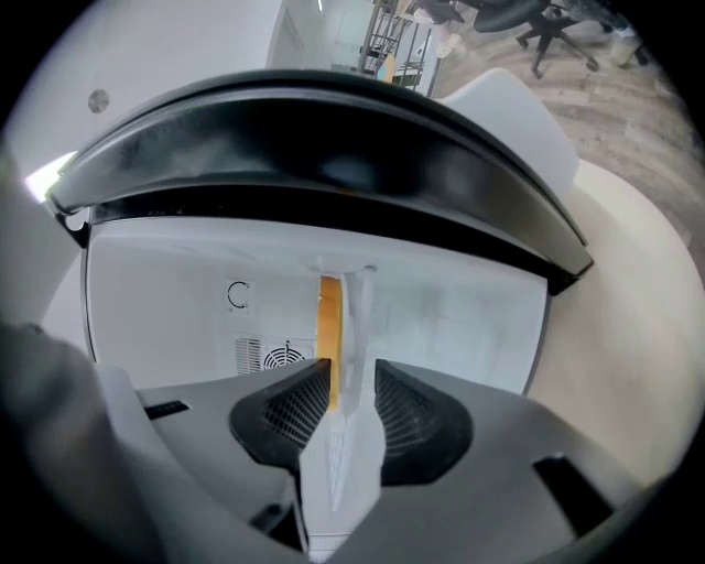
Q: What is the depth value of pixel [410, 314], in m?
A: about 0.303 m
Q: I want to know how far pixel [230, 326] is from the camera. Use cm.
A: about 25.4 cm
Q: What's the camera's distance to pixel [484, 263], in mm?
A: about 93 mm
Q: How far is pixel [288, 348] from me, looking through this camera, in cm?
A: about 26.7 cm
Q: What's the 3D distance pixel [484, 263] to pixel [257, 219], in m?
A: about 0.136 m
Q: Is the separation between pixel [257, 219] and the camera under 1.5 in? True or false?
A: false
